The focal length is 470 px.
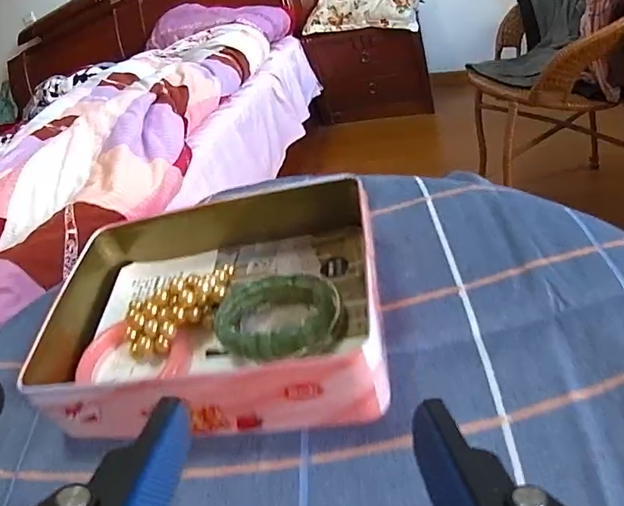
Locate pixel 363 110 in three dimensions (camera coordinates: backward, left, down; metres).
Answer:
(-2.108, -0.242, -0.671)

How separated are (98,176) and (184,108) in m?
0.39

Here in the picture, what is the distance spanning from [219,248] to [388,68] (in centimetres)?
186.7

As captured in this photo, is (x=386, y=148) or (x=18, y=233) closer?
(x=18, y=233)

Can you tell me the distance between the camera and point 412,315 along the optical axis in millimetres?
251

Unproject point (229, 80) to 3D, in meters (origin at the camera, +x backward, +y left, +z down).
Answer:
(-1.350, 0.248, -0.535)

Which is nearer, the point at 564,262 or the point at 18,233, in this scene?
the point at 564,262

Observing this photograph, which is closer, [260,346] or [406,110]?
[260,346]

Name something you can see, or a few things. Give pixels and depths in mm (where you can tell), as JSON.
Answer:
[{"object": "blue checked cloth", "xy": [574, 380], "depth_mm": 185}, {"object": "pink ring bangle", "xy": [101, 353]}, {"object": "pink tin box", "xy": [233, 398], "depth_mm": 199}, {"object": "green bangle", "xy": [282, 323]}]

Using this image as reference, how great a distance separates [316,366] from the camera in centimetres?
18.3

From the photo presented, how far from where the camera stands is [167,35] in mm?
1898

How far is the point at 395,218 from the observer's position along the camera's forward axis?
318mm

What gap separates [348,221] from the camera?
31.8 centimetres

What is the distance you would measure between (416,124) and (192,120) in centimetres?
117.5

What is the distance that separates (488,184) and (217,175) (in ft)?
2.92

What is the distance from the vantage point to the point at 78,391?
204mm

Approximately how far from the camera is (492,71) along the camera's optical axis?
1.13m

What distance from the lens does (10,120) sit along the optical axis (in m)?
2.54
